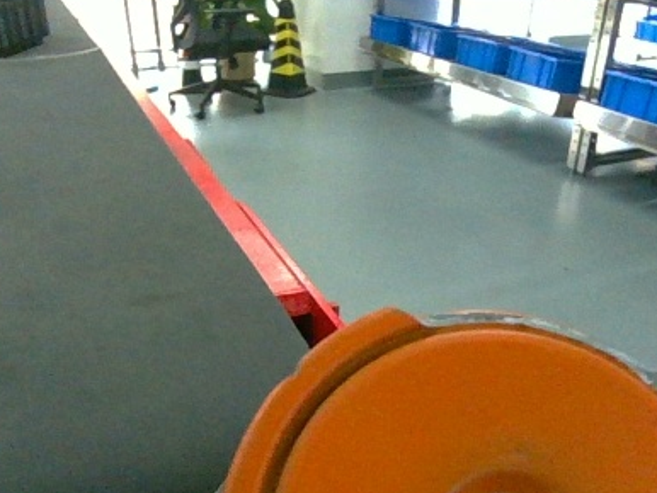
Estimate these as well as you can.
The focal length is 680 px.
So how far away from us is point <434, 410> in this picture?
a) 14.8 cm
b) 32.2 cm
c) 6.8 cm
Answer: c
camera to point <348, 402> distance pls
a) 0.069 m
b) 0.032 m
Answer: a
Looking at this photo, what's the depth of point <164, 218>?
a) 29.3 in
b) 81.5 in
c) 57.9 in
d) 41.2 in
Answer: a
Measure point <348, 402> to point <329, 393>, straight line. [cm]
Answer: 0.2 cm
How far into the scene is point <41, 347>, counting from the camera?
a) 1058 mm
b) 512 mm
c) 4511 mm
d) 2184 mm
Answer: b
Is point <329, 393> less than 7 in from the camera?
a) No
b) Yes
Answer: b
